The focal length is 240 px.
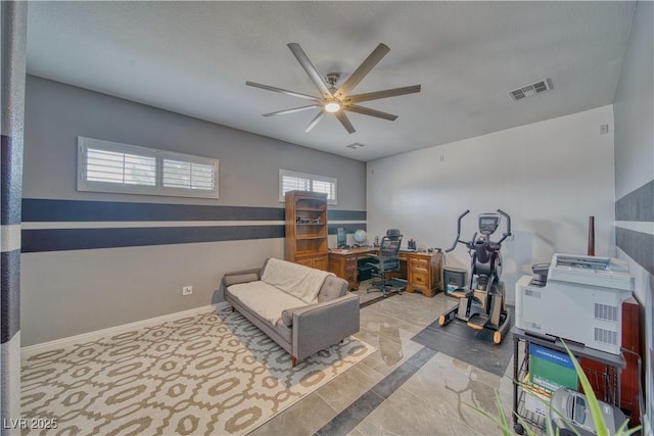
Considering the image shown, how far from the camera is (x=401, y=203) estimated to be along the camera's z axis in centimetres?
575

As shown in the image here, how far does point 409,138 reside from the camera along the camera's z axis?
4.65 m

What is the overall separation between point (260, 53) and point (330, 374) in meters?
3.17

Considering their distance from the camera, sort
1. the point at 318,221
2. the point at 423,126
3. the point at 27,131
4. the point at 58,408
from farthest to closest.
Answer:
the point at 318,221 > the point at 423,126 > the point at 27,131 > the point at 58,408

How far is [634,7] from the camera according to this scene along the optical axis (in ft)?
5.86

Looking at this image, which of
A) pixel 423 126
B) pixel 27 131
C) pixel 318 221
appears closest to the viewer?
pixel 27 131

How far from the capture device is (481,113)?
11.7 feet

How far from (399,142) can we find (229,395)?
15.7 feet

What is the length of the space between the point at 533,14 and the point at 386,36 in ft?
3.68

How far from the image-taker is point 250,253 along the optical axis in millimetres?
4277

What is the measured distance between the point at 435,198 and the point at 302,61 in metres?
4.15

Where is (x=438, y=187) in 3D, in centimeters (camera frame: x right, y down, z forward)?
(236, -65, 505)

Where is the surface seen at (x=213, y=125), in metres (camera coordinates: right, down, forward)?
(-1.86, -1.52, 3.92)

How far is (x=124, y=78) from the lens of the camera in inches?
107

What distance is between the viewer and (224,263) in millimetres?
3975

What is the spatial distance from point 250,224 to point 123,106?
7.73 feet

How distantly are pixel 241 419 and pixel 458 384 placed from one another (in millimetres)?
1874

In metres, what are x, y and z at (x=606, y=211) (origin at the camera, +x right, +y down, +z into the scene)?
(3.83, -0.08, 3.28)

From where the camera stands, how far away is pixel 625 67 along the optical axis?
2271 millimetres

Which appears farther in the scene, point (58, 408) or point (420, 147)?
point (420, 147)

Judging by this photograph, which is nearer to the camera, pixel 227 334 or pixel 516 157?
pixel 227 334

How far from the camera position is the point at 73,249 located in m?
2.85

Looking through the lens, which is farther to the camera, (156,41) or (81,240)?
(81,240)
